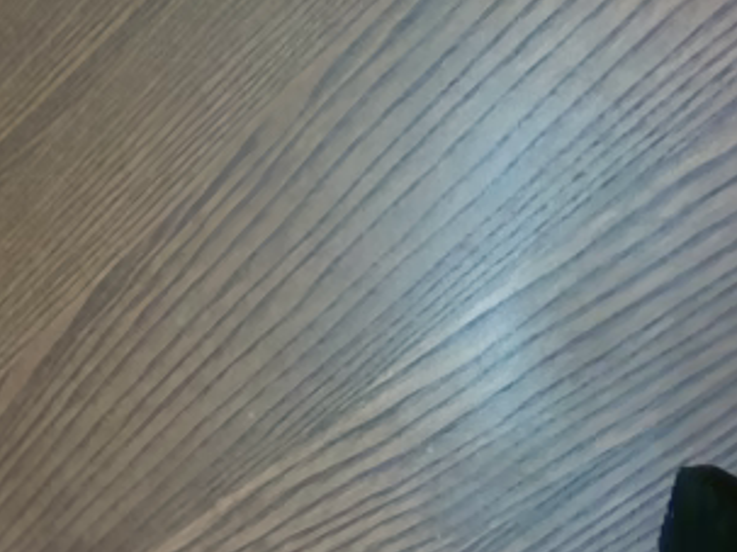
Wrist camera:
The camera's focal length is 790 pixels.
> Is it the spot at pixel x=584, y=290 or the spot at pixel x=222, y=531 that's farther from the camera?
Farther: the spot at pixel x=222, y=531
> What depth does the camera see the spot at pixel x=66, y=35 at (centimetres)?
Estimated at 38.0 cm.
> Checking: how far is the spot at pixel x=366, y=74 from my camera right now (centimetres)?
Approximately 33.0 cm.
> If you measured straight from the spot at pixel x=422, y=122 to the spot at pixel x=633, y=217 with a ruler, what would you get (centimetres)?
Just about 8.8 cm.
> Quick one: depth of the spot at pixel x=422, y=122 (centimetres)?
32.4 cm from the camera.
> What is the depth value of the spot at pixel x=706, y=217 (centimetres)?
I'd estimate 29.4 cm.
